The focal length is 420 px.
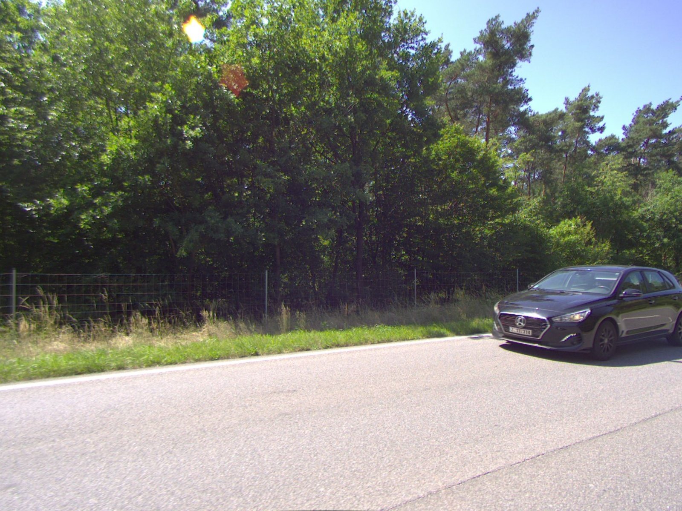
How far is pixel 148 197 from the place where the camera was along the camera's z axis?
45.4ft

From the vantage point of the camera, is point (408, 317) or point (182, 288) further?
point (182, 288)

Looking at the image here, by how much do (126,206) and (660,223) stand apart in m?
41.6

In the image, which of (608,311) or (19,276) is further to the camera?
(19,276)

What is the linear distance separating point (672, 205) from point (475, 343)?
40168 millimetres

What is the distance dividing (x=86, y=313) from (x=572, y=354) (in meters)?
11.7

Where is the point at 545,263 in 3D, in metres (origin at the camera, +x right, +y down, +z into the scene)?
(10.77, 0.41, 22.37)

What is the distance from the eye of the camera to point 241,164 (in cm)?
1206

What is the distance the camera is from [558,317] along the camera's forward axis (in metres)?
7.97

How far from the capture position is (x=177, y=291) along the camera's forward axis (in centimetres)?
1215

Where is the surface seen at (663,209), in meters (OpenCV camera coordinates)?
(26.33, -3.59, 35.01)

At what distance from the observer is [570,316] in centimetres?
763

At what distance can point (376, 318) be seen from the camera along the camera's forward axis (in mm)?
10384

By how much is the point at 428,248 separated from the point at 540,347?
13750 millimetres

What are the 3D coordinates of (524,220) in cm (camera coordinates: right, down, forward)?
(959, -174, 2225)

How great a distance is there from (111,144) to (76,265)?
460 centimetres

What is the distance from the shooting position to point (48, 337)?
7.64 m

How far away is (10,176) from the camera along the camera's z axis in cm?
1222

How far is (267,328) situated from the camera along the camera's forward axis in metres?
8.93

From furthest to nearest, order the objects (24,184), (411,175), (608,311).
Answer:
(411,175) → (24,184) → (608,311)

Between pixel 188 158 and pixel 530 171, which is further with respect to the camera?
pixel 530 171

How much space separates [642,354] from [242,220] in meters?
9.91

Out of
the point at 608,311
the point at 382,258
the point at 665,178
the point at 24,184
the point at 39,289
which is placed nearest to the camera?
the point at 608,311
